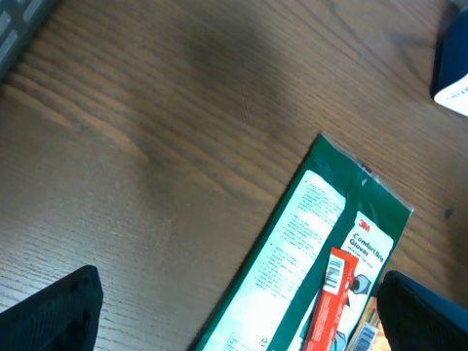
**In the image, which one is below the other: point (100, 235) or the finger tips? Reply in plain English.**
The finger tips appear below point (100, 235) in the image.

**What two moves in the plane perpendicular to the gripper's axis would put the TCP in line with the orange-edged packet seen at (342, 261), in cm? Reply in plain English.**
To line the gripper up with the orange-edged packet seen at (342, 261) in its own frame, it should move 9.7 centimeters to the right and 13.4 centimeters down.

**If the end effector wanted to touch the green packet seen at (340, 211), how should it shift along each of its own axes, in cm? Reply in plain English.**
The hand-frame displacement from the fingertips to the green packet seen at (340, 211) is 9.7 centimeters to the right, 9.6 centimeters down and 19.4 centimeters forward.

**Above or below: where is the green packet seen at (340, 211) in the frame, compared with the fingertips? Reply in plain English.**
The green packet seen at (340, 211) appears above the fingertips in the frame.

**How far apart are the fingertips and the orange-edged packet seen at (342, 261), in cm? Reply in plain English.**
The orange-edged packet seen at (342, 261) is 23.4 centimeters away.

